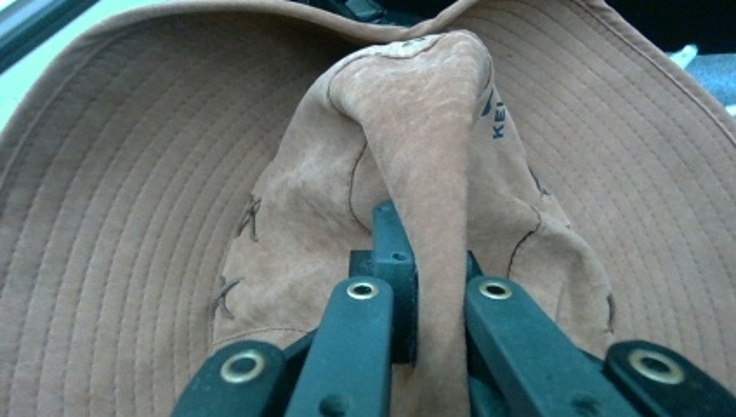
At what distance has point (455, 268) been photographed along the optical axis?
8.0cm
